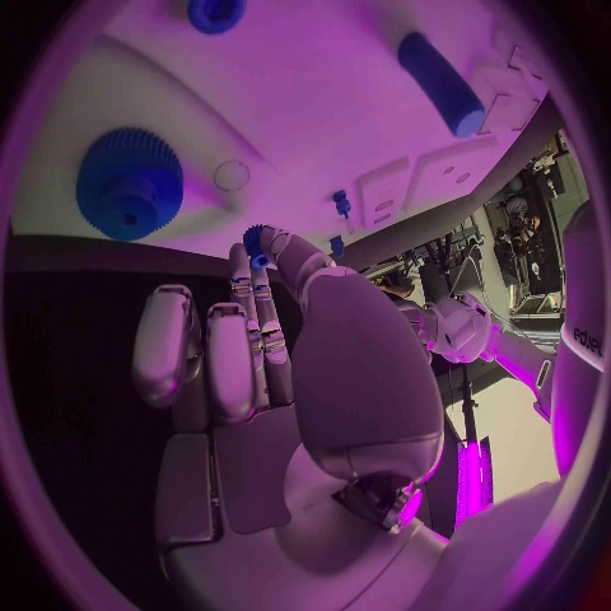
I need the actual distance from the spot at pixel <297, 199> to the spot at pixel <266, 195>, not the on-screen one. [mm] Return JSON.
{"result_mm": 31}
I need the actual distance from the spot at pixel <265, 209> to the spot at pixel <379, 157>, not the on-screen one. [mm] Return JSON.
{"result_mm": 104}
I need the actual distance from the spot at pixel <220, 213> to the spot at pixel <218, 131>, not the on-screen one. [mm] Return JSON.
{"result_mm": 64}
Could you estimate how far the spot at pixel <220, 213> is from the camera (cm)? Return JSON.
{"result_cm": 12.2}
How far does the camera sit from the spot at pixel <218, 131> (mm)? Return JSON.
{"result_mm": 63}
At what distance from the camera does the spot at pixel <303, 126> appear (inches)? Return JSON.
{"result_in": 2.9}
